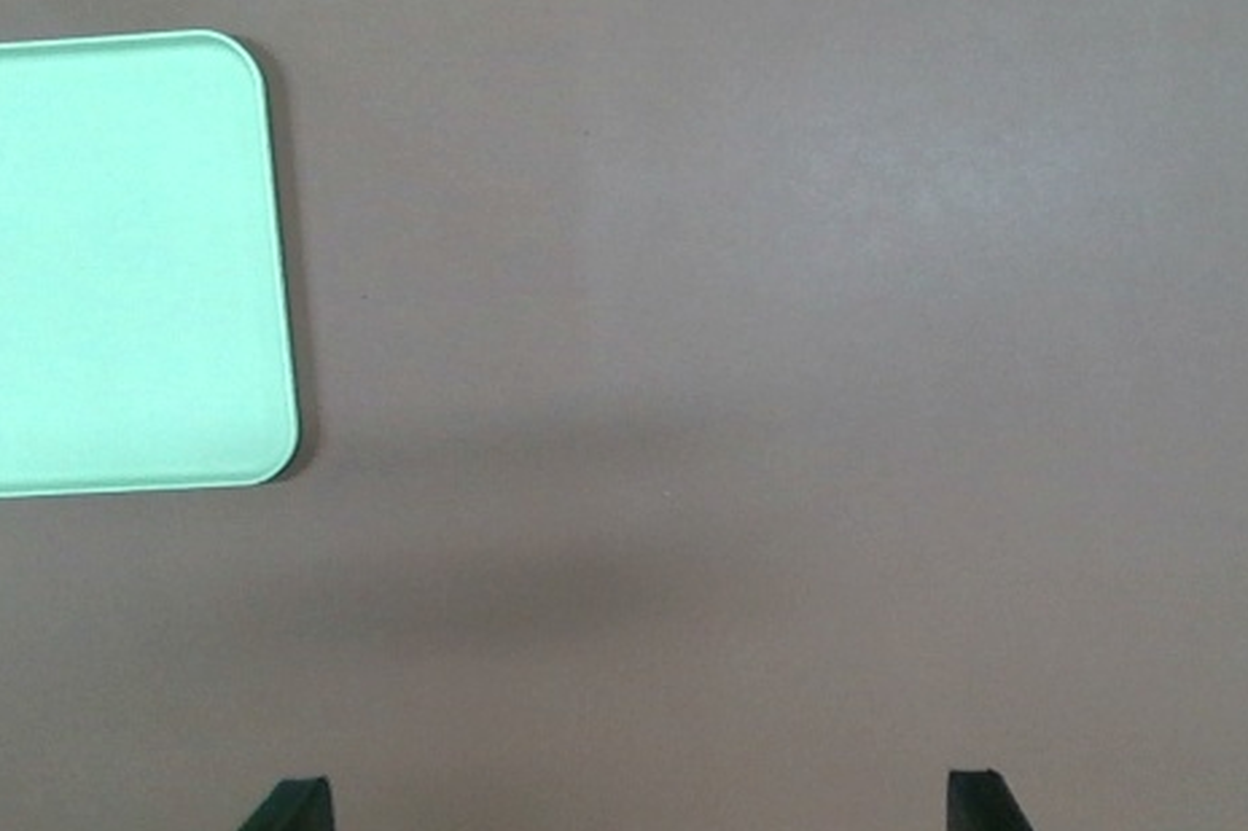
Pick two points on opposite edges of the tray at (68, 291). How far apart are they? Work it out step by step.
Real size ≈ 26.4 cm
Edges: (47, 45), (73, 490)
Apparent size = √((73 − 47)² + (490 − 45)²) = 446 px
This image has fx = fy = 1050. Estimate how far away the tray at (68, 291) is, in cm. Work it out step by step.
Distance = focal length × real size / apparent size = 1050 × 26.4 / 446 = 62.2 cm
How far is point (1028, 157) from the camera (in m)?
0.593
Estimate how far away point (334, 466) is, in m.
0.629
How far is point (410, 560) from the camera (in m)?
0.634
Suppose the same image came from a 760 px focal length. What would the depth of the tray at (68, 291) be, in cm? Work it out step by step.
Distance = focal length × real size / apparent size = 760 × 26.4 / 446 = 45.0 cm
